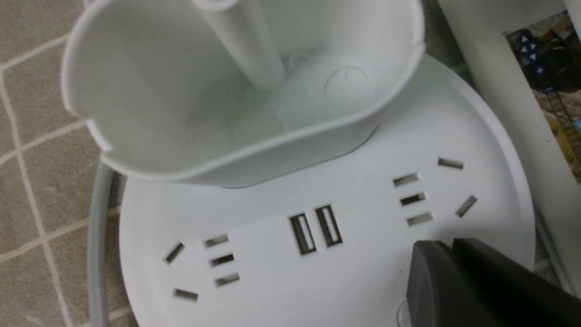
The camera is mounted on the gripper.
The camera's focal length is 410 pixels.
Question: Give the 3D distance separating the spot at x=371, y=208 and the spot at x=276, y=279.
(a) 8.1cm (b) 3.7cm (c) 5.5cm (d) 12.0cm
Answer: (b)

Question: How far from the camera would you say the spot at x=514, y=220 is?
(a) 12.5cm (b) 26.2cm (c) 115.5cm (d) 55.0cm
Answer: (a)

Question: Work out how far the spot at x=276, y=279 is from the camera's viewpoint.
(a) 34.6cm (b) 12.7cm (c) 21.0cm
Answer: (b)

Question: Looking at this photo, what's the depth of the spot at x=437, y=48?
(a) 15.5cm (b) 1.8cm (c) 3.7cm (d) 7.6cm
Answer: (a)

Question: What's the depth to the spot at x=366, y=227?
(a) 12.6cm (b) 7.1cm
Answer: (a)

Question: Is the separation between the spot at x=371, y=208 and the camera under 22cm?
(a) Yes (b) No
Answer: (a)

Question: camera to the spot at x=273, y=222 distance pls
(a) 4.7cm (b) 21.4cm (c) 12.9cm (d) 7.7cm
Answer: (c)

